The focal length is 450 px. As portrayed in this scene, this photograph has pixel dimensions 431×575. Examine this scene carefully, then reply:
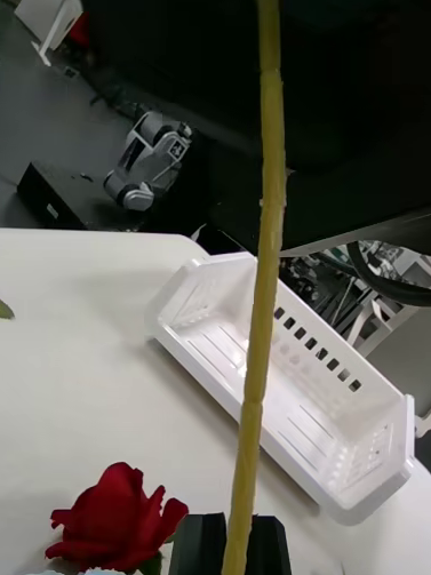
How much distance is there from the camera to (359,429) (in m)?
0.71

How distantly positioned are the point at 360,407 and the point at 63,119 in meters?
3.65

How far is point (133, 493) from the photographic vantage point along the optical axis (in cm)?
30.4

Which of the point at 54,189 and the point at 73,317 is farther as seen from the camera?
the point at 54,189

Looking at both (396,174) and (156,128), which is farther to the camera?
(156,128)

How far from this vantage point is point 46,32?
514.3 centimetres

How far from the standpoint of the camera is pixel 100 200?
2.40 m

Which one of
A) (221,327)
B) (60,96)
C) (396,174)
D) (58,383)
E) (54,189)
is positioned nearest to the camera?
(396,174)

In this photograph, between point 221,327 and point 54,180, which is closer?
point 221,327

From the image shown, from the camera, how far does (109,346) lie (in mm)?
531

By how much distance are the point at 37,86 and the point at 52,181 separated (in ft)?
7.25

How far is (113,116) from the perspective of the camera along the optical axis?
481.8cm

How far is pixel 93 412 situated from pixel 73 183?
2.13 meters

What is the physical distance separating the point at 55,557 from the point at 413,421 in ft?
1.67

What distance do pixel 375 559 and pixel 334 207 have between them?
1.845ft

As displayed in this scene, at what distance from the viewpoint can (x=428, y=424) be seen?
190.8cm

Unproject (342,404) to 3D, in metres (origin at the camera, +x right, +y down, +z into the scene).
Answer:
(0.213, 0.196, 0.737)

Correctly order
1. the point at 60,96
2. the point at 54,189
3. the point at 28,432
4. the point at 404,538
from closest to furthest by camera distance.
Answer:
the point at 28,432
the point at 404,538
the point at 54,189
the point at 60,96

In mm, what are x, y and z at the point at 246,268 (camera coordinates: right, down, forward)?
(52, -32, 756)

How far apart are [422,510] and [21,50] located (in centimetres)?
519.8

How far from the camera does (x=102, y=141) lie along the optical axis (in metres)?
3.89

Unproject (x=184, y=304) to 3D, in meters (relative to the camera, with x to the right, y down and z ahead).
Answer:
(-0.042, 0.024, 0.628)

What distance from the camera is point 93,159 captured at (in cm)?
339.8
